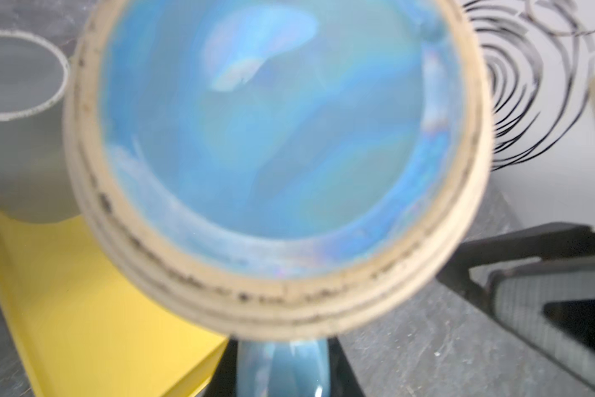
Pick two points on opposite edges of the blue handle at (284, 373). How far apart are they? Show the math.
Actual size ≈ 1.9 cm
Edge pixels: (236, 373), (329, 373)
Size in pixels = 329 - 236 = 93 px
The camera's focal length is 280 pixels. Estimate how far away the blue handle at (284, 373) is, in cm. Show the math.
Depth = focal length × actual size / size in pixels = 280 × 1.9 / 93 = 5.7 cm
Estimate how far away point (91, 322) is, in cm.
18.8
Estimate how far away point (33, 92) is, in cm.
14.7
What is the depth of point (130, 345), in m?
0.191
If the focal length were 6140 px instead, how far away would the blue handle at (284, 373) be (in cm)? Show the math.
Depth = focal length × actual size / size in pixels = 6140 × 1.9 / 93 = 125.4 cm
